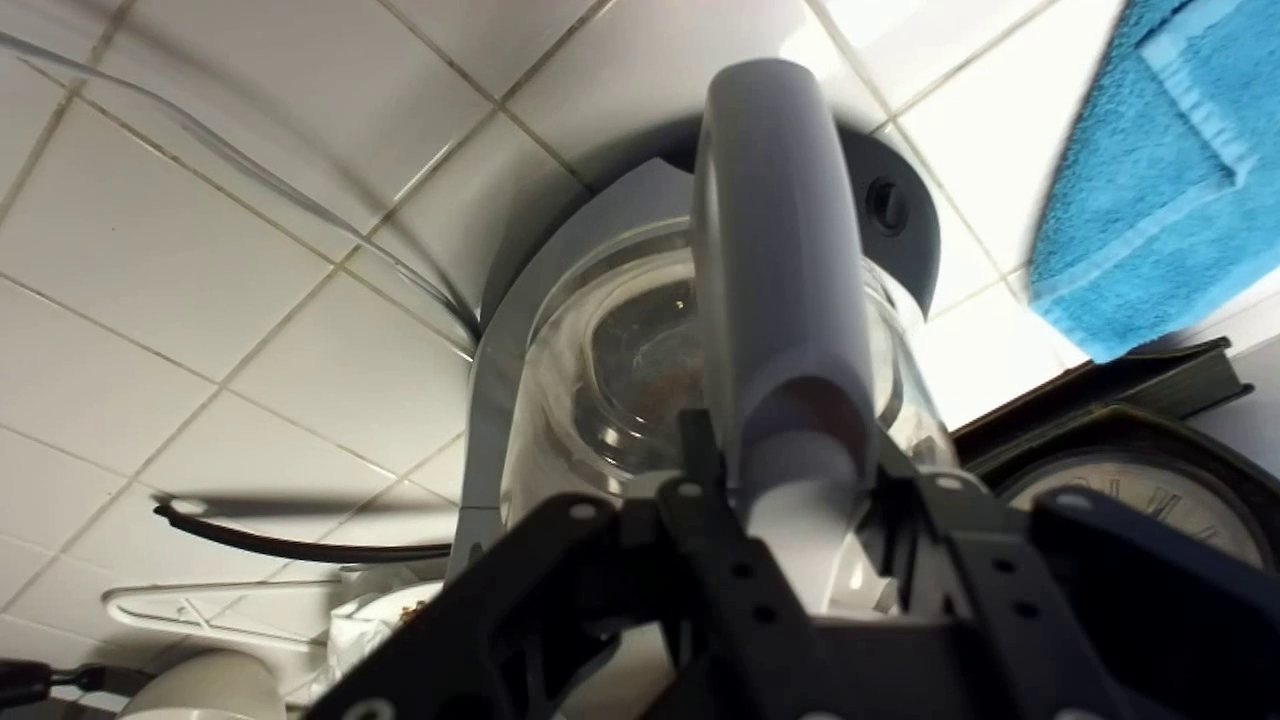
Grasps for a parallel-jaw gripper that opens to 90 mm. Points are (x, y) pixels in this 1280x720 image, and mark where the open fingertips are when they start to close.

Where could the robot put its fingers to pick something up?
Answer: [[233, 182], [268, 128]]

